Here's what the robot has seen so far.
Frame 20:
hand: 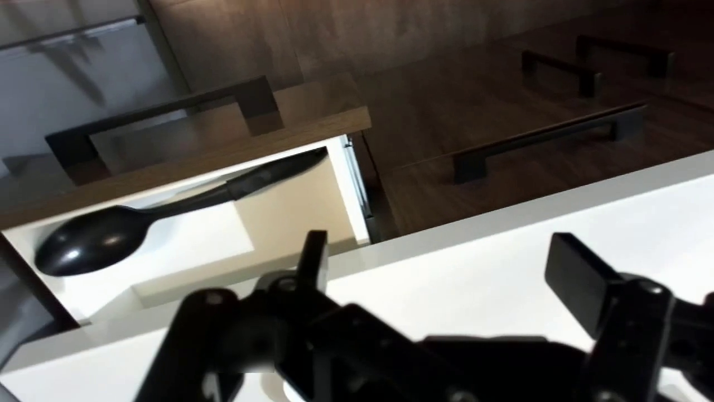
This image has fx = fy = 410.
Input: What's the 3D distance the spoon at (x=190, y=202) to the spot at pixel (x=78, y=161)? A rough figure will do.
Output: Around 5 inches
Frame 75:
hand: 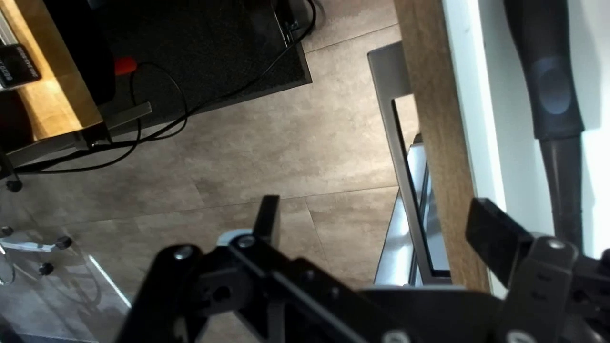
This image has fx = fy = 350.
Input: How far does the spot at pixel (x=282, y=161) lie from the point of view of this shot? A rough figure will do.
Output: Around 47 inches
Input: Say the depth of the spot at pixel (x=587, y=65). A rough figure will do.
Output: Around 8 inches
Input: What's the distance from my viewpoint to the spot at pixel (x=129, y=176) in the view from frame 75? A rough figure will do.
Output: Around 59 inches
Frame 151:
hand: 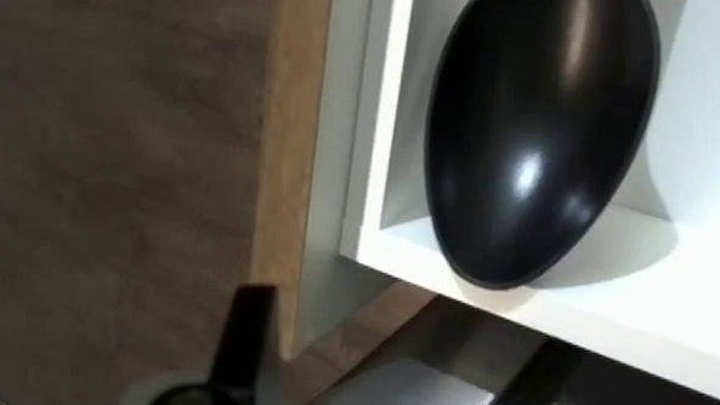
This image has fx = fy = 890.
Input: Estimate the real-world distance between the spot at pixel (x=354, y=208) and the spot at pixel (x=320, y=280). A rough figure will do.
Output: Around 1 inch
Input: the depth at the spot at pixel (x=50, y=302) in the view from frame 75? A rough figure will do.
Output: Around 92 inches
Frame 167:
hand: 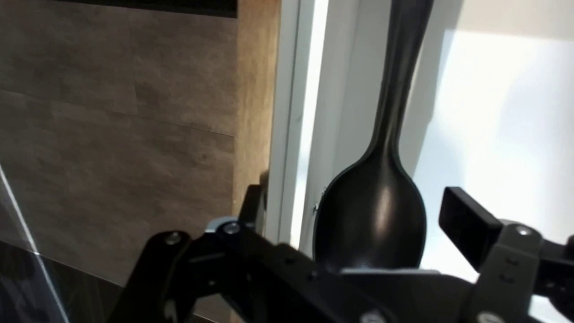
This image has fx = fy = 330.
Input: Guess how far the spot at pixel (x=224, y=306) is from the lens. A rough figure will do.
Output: Around 58 inches
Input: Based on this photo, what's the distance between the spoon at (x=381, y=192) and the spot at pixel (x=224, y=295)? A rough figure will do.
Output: Around 4 inches
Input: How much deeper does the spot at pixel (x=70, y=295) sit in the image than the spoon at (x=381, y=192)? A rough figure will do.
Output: Around 66 inches
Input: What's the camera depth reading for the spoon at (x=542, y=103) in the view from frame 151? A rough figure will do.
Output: Around 10 inches
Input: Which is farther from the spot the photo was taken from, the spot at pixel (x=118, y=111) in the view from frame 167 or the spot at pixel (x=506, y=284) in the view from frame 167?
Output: The spot at pixel (x=118, y=111) in the view from frame 167
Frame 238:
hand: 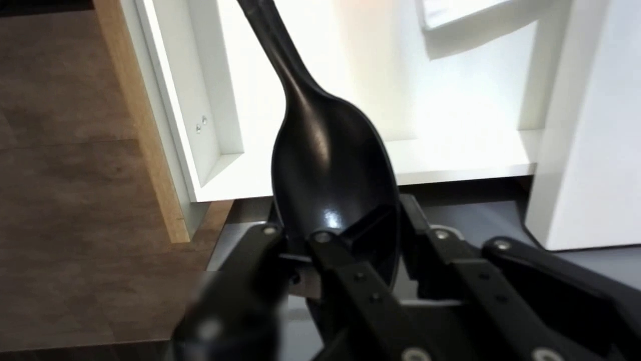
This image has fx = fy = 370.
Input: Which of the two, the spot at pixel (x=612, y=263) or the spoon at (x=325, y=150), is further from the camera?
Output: The spot at pixel (x=612, y=263)
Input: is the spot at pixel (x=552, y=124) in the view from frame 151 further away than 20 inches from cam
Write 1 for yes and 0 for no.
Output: 0
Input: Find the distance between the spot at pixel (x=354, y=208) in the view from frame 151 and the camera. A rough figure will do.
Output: Around 11 inches
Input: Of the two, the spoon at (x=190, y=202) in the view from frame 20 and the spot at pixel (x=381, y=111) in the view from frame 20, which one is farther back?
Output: The spot at pixel (x=381, y=111) in the view from frame 20
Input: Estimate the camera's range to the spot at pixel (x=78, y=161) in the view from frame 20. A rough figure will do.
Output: Around 17 inches
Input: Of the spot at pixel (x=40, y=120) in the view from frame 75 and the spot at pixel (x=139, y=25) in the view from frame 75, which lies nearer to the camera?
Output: The spot at pixel (x=40, y=120) in the view from frame 75
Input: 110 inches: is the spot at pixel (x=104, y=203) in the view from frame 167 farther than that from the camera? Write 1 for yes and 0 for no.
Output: 0
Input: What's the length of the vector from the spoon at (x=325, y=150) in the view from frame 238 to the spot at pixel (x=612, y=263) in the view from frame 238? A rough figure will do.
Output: Around 12 inches
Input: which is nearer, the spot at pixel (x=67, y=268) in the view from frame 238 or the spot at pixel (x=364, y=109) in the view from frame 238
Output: The spot at pixel (x=364, y=109) in the view from frame 238
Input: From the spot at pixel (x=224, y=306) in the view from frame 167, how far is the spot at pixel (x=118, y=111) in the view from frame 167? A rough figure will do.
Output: Around 37 inches
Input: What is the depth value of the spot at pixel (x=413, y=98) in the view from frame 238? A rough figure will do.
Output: Around 16 inches
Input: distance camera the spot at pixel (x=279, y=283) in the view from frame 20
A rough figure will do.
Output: Around 4 inches
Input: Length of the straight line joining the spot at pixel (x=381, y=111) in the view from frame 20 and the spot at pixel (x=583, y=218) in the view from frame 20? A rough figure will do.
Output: Around 19 inches
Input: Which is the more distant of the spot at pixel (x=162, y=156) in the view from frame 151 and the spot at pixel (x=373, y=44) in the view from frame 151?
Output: The spot at pixel (x=162, y=156) in the view from frame 151
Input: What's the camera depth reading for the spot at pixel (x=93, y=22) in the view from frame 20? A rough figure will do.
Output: Around 29 inches
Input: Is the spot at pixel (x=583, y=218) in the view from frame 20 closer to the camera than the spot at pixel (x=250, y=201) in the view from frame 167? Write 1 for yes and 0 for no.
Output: 0
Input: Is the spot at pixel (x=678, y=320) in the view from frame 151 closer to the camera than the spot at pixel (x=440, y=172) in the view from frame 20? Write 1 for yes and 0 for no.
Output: 1
